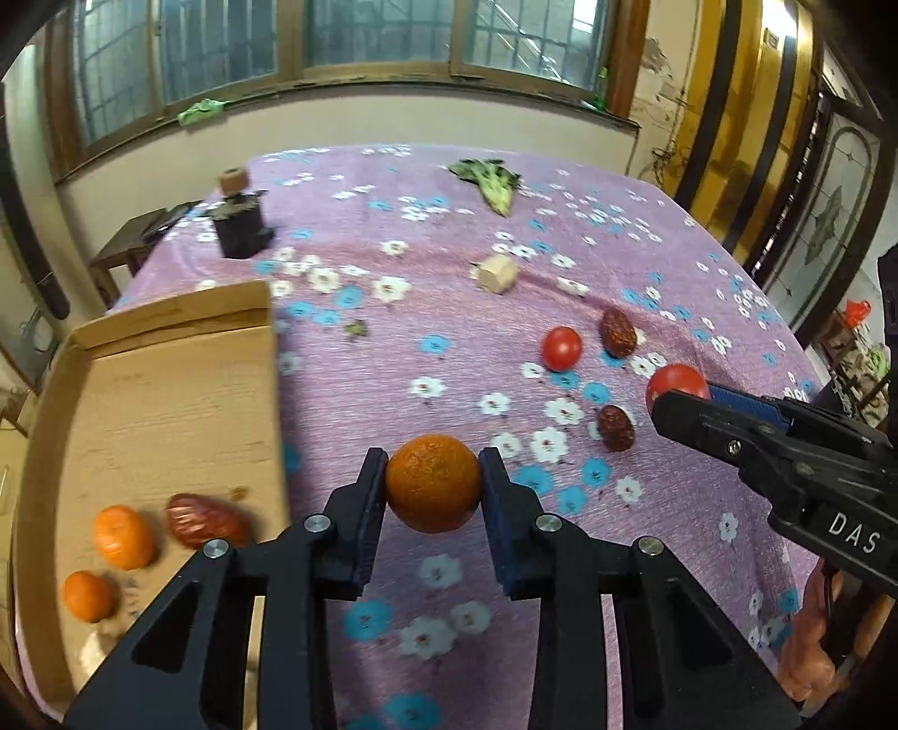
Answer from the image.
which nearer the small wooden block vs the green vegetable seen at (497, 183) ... The small wooden block.
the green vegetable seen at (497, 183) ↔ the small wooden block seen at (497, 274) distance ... 9 inches.
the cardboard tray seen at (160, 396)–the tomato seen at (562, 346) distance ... 11 inches.
